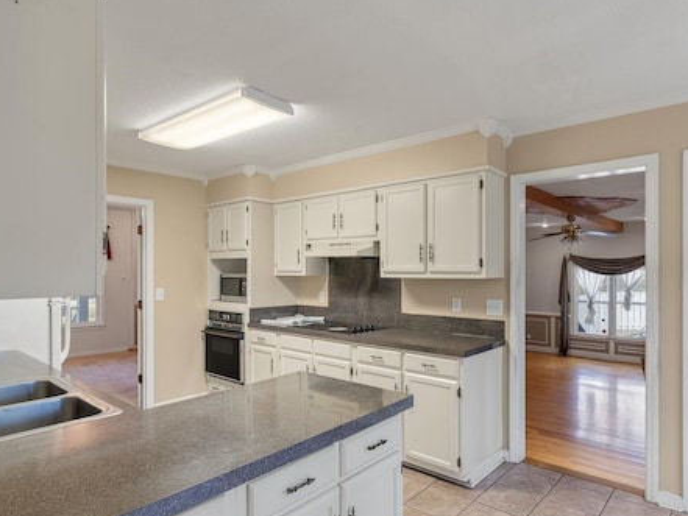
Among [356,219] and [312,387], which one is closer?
[312,387]

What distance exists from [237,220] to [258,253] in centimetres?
40

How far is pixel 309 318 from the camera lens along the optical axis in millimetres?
4361

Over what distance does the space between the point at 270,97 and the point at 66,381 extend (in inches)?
72.6

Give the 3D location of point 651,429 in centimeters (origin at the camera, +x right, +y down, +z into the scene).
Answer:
(188, 105, 266)

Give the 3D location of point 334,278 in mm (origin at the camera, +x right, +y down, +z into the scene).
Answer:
(-87, 204, 4406)

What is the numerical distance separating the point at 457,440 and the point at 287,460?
188 centimetres

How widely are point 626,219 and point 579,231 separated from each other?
1300mm

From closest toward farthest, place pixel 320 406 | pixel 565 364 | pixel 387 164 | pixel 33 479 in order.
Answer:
pixel 33 479
pixel 320 406
pixel 387 164
pixel 565 364

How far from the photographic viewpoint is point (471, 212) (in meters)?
3.08

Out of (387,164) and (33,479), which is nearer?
(33,479)

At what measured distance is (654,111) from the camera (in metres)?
2.71

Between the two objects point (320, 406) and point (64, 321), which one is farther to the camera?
point (64, 321)

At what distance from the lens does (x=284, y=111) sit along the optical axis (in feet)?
9.18

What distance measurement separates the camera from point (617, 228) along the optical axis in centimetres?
699

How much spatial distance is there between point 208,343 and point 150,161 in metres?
1.90

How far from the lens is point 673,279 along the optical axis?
2620 mm

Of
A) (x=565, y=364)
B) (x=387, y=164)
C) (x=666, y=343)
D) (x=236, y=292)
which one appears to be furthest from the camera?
(x=565, y=364)

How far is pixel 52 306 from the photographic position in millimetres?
2993

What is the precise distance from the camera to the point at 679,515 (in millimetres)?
2490

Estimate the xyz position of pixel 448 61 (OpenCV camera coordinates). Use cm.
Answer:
(52, -97, 225)

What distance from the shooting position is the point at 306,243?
13.9ft

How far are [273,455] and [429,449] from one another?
204 cm
